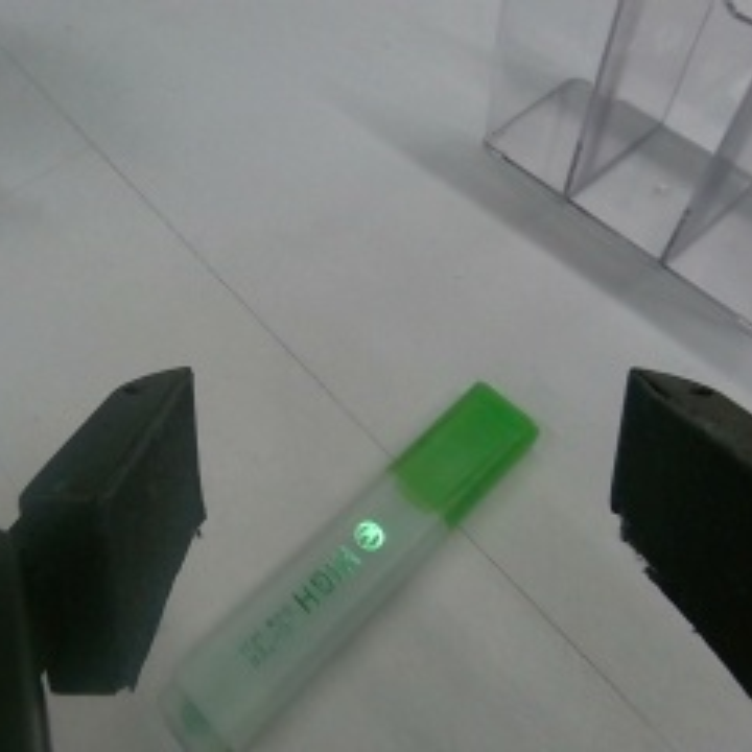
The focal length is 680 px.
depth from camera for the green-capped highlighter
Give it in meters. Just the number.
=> 0.161
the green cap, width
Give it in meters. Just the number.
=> 0.023
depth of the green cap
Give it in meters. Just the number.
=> 0.187
